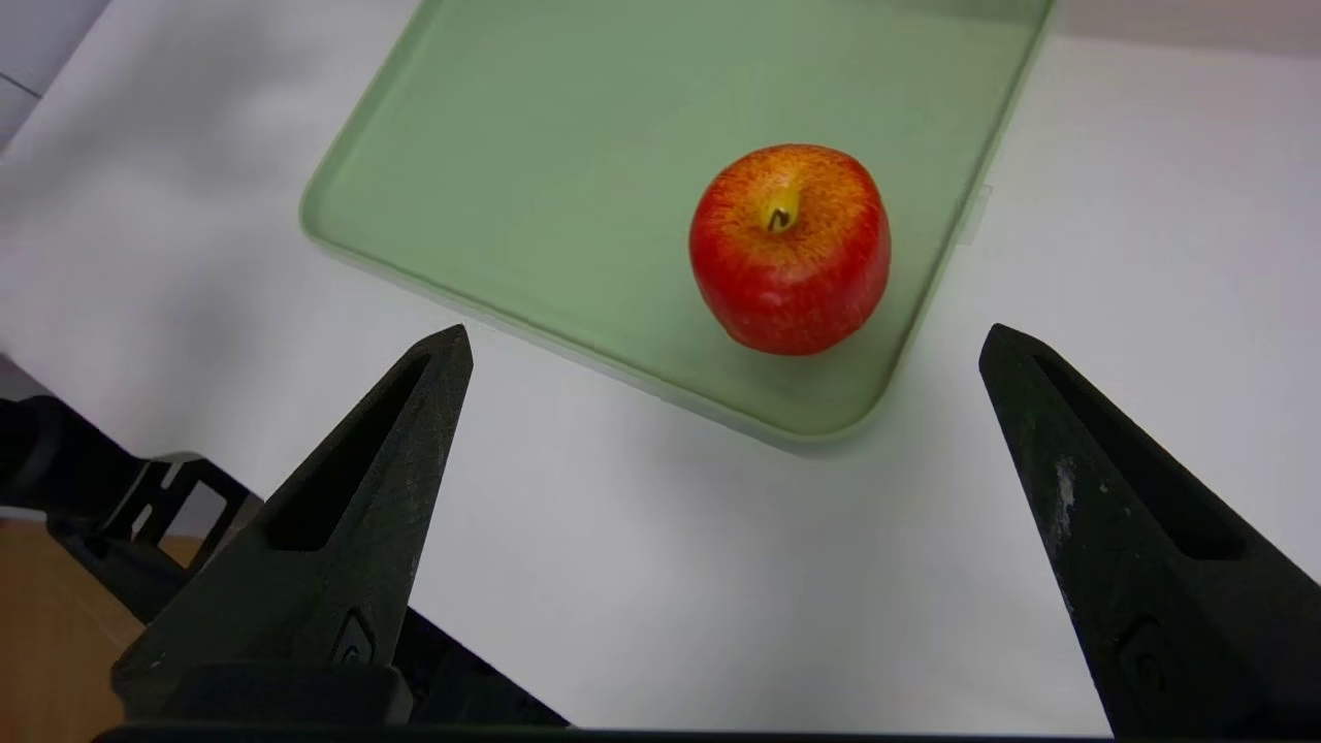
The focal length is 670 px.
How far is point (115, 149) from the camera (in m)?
0.54
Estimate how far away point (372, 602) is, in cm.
8.1
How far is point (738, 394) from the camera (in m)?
0.30
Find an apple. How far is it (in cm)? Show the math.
Position in the image: (791, 223)
Edge pixels: (790, 143), (790, 354)
Size in pixels = 354 - 143 = 211 px
True size ≈ 7.9 cm
Distance from the camera = focal length * true size / size in pixels = 670 * 7.9 / 211 = 25.1 cm
